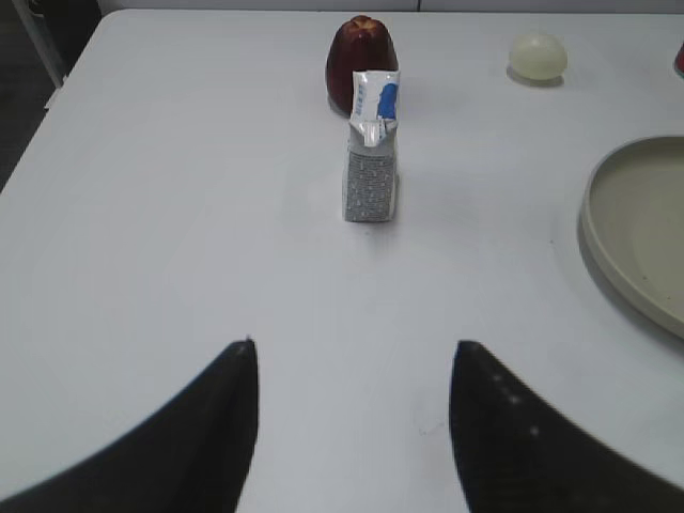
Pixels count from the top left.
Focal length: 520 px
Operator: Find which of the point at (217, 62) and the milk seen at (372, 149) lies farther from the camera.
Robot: point at (217, 62)
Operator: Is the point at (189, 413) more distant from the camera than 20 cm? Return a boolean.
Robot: false
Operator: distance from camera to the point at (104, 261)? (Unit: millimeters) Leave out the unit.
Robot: 378
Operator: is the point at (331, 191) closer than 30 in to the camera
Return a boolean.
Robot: true
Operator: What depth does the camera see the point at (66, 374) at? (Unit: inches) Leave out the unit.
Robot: 12.7
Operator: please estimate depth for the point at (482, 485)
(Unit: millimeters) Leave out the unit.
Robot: 97
